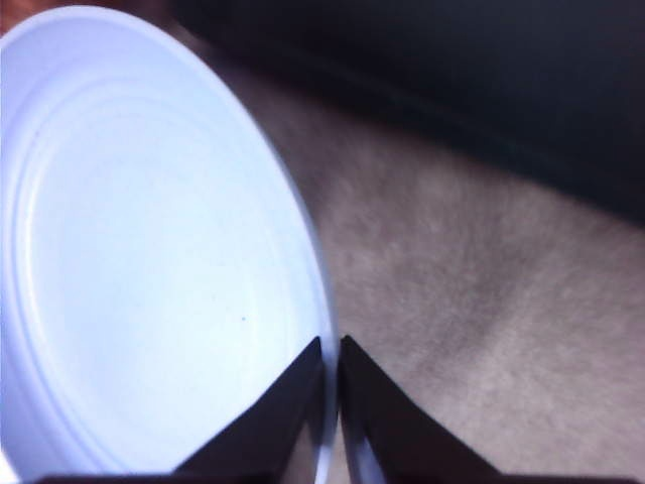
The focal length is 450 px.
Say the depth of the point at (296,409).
Somewhere near 8.2 centimetres.

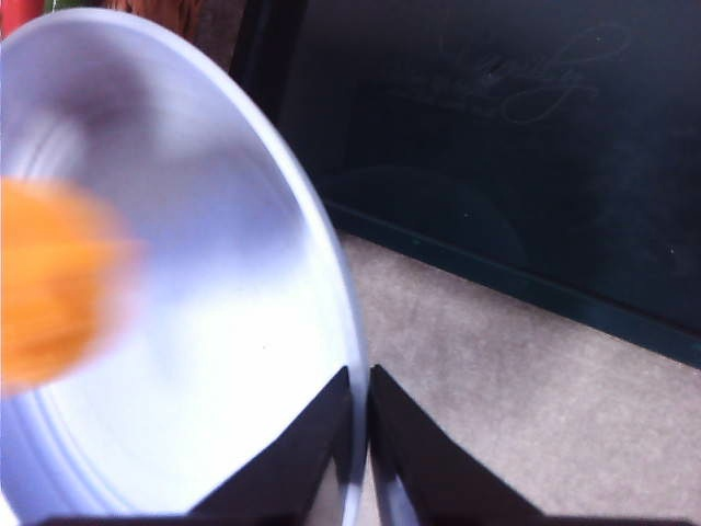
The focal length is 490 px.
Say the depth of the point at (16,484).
Somewhere near 18.1 centimetres.

